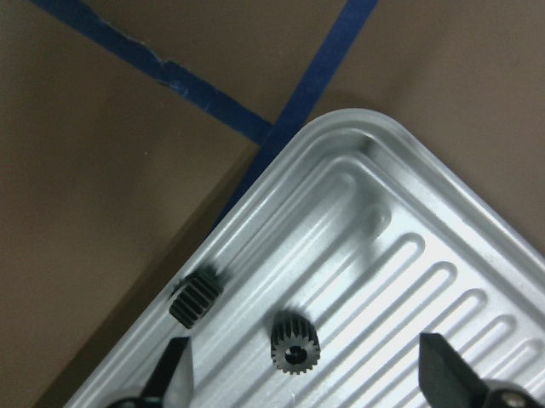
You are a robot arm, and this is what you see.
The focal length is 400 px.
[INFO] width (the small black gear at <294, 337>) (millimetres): 20
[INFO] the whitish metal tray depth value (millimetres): 169
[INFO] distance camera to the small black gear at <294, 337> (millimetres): 168
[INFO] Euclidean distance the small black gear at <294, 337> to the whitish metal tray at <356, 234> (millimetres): 51
